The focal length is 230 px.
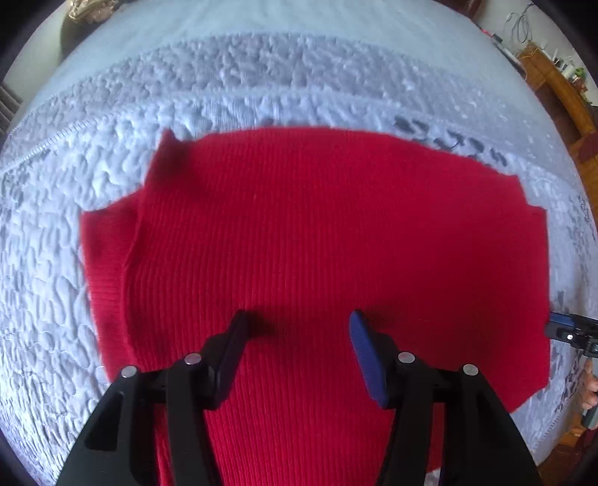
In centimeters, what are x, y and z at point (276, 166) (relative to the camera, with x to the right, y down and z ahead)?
(-1.5, -6.0, 15.0)

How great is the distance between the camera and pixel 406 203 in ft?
0.515

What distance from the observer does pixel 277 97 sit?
178 mm

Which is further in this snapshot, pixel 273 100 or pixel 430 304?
pixel 273 100

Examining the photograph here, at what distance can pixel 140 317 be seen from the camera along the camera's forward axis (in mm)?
113

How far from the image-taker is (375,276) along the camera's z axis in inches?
5.41

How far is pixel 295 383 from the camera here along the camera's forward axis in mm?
116

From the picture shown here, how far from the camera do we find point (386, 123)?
18.5 cm

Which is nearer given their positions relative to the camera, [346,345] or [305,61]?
[346,345]

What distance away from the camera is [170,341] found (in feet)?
0.370

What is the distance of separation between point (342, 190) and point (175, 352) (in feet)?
0.490

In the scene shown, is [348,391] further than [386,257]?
No

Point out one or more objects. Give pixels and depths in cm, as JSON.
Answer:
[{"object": "red ribbed sweater", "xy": [318, 232], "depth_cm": 14.1}]

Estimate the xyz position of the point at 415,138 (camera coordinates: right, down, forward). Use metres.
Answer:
(0.115, -0.114, 0.185)

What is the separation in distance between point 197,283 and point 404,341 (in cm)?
13.2

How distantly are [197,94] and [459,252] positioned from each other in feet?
0.910

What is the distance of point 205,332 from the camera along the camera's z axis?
11.7cm

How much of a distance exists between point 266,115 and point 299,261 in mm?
133
